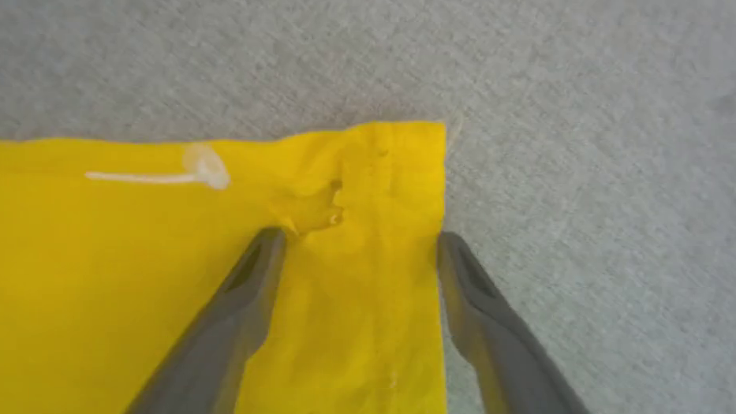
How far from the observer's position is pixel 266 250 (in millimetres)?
89

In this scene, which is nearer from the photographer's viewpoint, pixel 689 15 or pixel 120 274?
pixel 120 274

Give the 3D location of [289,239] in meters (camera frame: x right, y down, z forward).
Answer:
(-0.020, 0.008, 0.098)

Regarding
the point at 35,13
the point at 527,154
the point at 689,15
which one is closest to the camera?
the point at 35,13

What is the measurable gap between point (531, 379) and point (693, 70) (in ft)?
0.447

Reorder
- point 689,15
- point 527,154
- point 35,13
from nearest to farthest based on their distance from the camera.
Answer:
1. point 35,13
2. point 527,154
3. point 689,15

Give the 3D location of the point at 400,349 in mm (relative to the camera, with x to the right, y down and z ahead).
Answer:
(8, 38, 104)

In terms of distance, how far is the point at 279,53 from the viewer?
9.9cm

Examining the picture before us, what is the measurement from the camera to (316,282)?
0.100 m

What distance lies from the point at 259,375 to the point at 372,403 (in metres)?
0.030

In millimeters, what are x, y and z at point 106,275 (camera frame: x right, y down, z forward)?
(-61, 16, 87)

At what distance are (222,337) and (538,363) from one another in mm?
56

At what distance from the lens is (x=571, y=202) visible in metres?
0.122

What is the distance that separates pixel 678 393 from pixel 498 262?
84mm

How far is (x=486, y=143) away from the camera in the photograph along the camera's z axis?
0.114 m

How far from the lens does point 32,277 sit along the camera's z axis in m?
0.083

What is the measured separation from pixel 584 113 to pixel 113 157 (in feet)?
0.439

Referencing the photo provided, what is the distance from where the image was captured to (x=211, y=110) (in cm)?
9.4

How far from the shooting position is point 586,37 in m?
0.125

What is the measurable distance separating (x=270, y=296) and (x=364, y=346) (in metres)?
0.030

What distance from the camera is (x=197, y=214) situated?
9.3 cm

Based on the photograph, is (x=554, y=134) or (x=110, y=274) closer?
(x=110, y=274)

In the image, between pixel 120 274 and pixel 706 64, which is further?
pixel 706 64
